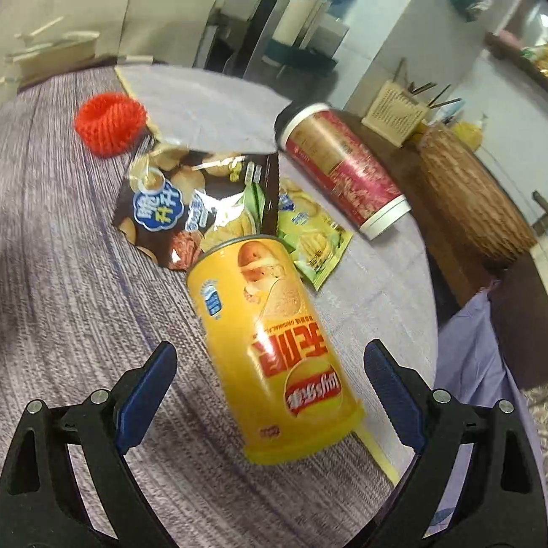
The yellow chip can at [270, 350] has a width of 2.3 inches.
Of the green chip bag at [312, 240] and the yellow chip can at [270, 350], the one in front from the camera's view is the yellow chip can.
